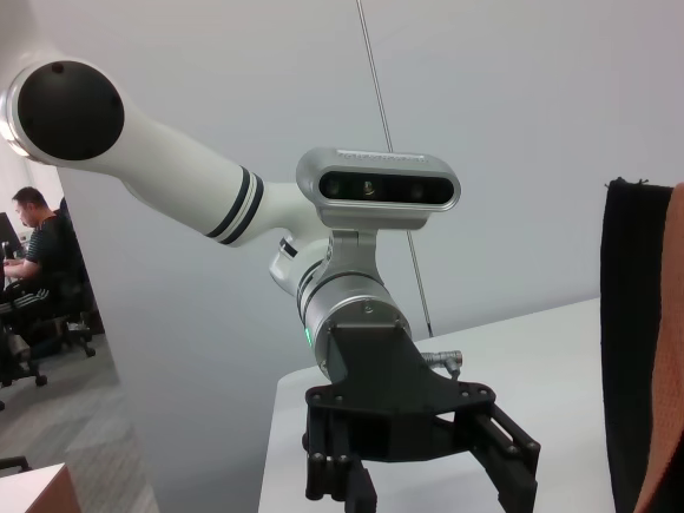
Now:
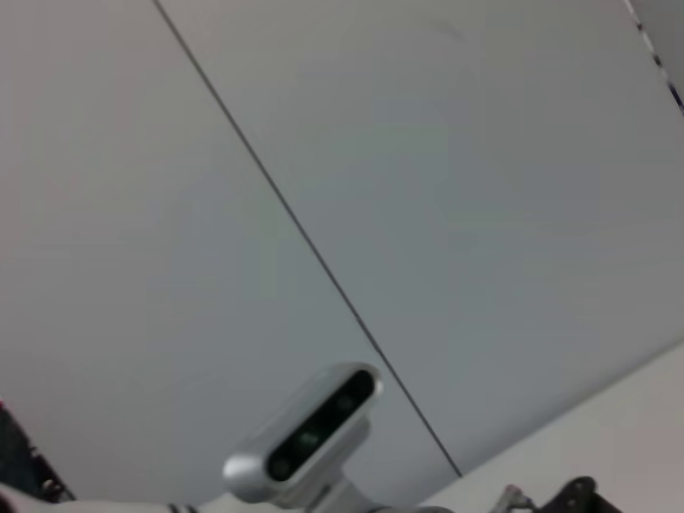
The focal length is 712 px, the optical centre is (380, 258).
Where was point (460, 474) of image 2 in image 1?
[431, 334]
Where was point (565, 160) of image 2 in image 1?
[616, 81]
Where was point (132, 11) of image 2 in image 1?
out of view
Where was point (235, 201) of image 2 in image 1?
[326, 11]
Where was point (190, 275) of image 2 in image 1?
[263, 64]
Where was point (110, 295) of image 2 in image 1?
[186, 56]
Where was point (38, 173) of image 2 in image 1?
out of view
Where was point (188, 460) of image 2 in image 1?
[199, 233]
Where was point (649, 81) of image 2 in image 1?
out of view
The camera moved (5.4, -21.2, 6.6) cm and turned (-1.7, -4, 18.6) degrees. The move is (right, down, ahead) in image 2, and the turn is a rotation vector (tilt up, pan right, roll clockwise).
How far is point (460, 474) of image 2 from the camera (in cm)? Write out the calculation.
Match in image 1: (431, 334)
Lens distortion: small
Without the rotation = (431, 334) rotated by (1.7, 4, -18.6) degrees = (499, 285)
Parallax in y = 285 - 474 = -189 px
Pixels from centre = 285 - 258 = 27 px
Depth = (focal length * move down - pixels from centre * move ahead) / parallax = (712 * (-21.2) - 27 * 6.6) / (-189) = (-15094.4 - 178.2) / (-189) = -15272.6 / (-189) = 80.8 cm
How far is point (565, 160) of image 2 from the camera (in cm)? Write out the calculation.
Match in image 1: (616, 81)
Lens distortion: small
Without the rotation = (616, 81) rotated by (1.7, 4, -18.6) degrees = (599, -22)
Parallax in y = -22 - 160 = -182 px
Pixels from centre = -22 - 258 = -280 px
Depth = (focal length * move down - pixels from centre * move ahead) / parallax = (712 * (-21.2) - (-280) * 6.6) / (-182) = (-15094.4 - (-1848)) / (-182) = -13246.4 / (-182) = 72.8 cm
